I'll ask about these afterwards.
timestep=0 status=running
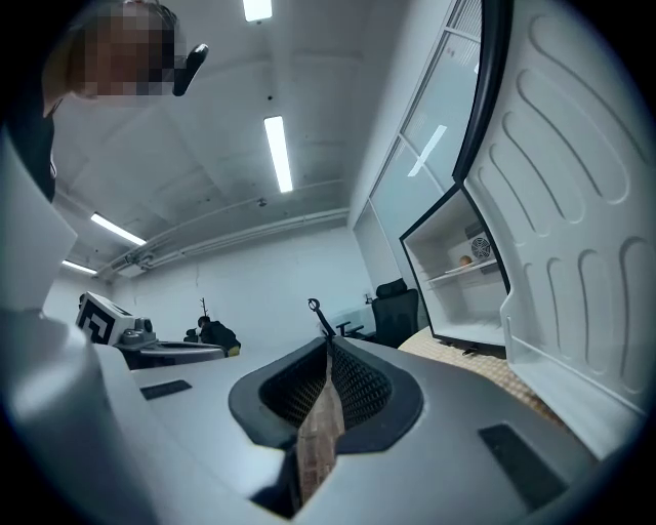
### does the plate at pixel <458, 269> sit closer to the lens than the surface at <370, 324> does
yep

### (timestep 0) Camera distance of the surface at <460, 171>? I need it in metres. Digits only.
0.2

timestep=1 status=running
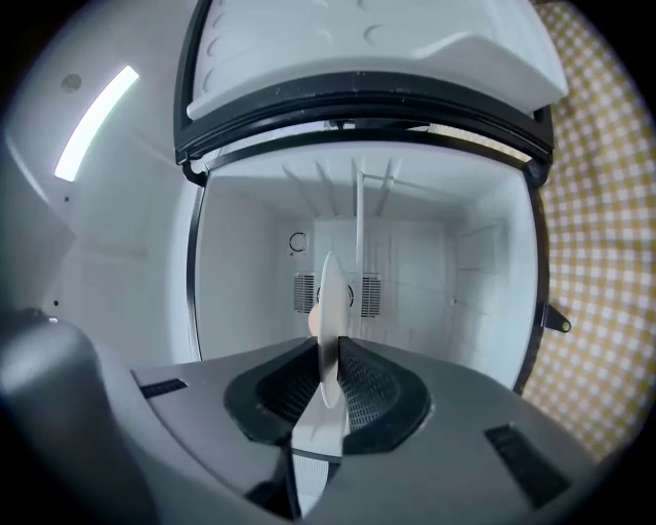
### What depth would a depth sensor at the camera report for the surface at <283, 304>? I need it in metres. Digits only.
0.4

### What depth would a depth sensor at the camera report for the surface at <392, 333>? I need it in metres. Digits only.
0.3

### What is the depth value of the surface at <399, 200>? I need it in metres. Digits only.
0.2

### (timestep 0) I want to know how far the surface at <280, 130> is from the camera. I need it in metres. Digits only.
1.4

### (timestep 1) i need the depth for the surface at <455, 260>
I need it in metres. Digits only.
0.3

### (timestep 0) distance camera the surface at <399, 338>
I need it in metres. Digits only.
1.3

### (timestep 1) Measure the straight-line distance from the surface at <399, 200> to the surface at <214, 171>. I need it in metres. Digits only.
0.3

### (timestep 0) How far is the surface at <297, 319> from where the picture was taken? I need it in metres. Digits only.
2.9

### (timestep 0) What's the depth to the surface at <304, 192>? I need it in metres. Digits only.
3.2

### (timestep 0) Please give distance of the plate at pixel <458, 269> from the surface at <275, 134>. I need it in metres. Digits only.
2.0

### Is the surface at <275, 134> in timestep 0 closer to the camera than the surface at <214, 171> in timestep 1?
nope

